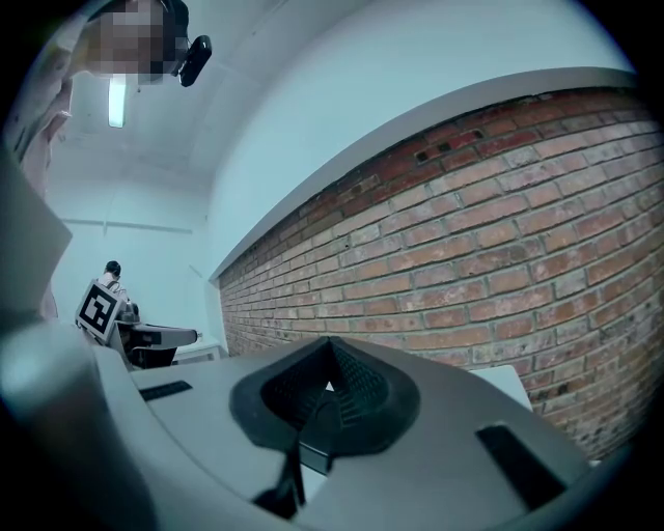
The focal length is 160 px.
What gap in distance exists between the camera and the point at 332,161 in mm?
440

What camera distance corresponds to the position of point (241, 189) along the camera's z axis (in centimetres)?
94.1

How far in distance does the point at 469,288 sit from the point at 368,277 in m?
0.286

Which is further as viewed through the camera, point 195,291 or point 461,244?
point 195,291

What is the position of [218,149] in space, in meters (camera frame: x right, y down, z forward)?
(-1.603, -1.577, 1.620)

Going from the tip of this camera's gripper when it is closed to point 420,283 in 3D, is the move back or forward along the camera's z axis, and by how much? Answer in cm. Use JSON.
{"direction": "forward", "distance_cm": 28.6}

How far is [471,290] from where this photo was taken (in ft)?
1.011

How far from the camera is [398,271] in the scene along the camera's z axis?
433 millimetres

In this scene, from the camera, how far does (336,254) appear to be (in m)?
0.581

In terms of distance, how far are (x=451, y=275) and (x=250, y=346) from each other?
1382mm

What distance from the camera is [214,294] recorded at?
170.0 centimetres

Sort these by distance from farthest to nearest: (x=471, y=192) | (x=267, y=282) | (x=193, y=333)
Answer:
1. (x=267, y=282)
2. (x=471, y=192)
3. (x=193, y=333)

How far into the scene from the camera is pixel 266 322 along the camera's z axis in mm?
908

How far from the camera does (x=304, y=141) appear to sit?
0.519 meters

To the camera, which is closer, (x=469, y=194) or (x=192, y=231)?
(x=469, y=194)

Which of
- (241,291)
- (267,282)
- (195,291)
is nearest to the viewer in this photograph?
(267,282)

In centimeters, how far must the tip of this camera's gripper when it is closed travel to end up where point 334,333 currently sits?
51.1

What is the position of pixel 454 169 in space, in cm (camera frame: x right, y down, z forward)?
(33.6, -25.6, 32.9)

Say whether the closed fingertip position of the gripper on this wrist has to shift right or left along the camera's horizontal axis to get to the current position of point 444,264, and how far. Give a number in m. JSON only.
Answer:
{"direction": "right", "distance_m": 0.295}

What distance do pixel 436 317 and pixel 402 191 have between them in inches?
14.80

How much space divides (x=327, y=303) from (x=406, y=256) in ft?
1.113

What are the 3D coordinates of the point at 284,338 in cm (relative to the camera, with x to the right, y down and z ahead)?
(-25.9, 41.2, 77.7)

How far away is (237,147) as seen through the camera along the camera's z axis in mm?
1242

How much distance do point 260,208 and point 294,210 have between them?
6.96 inches

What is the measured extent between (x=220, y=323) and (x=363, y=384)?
7.330 feet

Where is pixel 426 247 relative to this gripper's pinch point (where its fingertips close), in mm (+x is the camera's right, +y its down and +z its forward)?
(260, -93, 279)

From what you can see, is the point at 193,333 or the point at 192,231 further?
the point at 192,231
